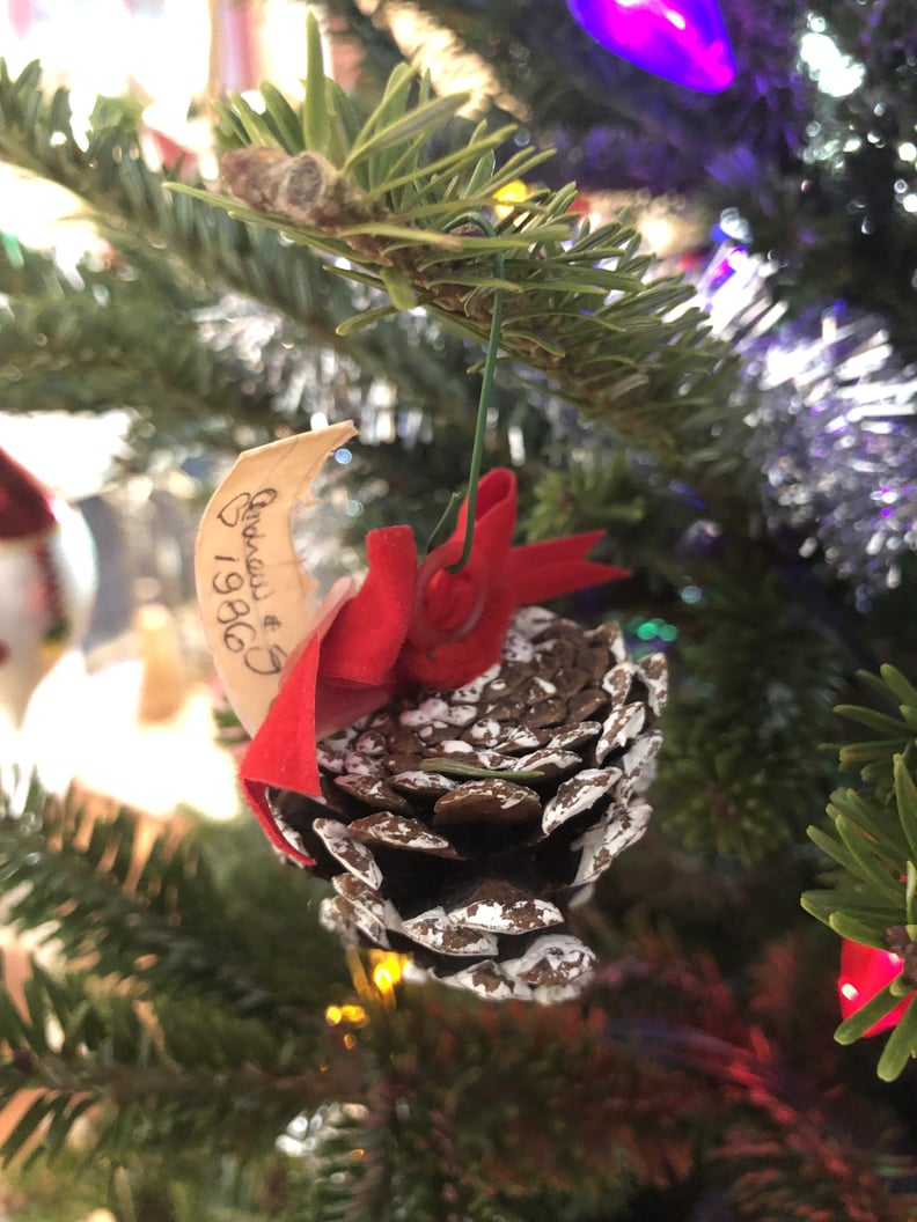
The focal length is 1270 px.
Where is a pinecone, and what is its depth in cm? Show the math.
Position in the image: (489, 809)
Opposite edges: (361, 941), (654, 655)
Size in the image = sqrt((654 - 361)^2 + (941 - 655)^2) = 409 px
Real size ≈ 6.1 cm
Distance = focal length * real size / size in the image = 1270 * 6.1 / 409 = 18.9 cm
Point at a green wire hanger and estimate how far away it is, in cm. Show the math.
Position in the image: (481, 409)
Opposite edges: (456, 572), (488, 220)
Size in the image = sqrt((488 - 456)^2 + (572 - 220)^2) = 353 px
Real size ≈ 5.0 cm
Distance = focal length * real size / size in the image = 1270 * 5.0 / 353 = 18.0 cm
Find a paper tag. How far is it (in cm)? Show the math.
Position in the image: (258, 567)
Opposite edges: (239, 719), (280, 442)
Size in the image = sqrt((280 - 239)^2 + (719 - 442)^2) = 280 px
Real size ≈ 4.4 cm
Distance = focal length * real size / size in the image = 1270 * 4.4 / 280 = 20.0 cm
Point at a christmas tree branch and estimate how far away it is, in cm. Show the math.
Position in the image: (448, 266)
Opposite edges: (233, 101), (721, 398)
Size in the image = sqrt((721 - 233)^2 + (398 - 101)^2) = 571 px
Real size ≈ 7.5 cm
Distance = focal length * real size / size in the image = 1270 * 7.5 / 571 = 16.7 cm
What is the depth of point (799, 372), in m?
0.248
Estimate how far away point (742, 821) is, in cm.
22.0
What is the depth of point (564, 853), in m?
0.193
